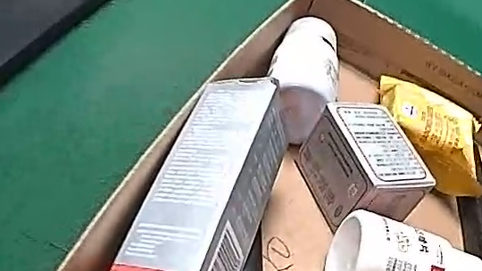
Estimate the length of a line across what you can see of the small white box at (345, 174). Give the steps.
True size ≈ 4.6 cm
Opposite edges: (312, 194), (406, 138)
Size in pixels = √((406 − 312)² + (194 − 138)²) = 109 px
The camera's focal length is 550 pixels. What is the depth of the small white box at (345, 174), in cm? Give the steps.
Distance = focal length × true size ÷ size in pixels = 550 × 4.6 ÷ 109 = 23.2 cm
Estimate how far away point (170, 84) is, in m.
0.255
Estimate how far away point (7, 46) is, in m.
0.212
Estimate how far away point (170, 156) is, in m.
0.176
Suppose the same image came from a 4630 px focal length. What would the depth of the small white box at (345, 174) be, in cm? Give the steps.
Distance = focal length × true size ÷ size in pixels = 4630 × 4.6 ÷ 109 = 195.4 cm
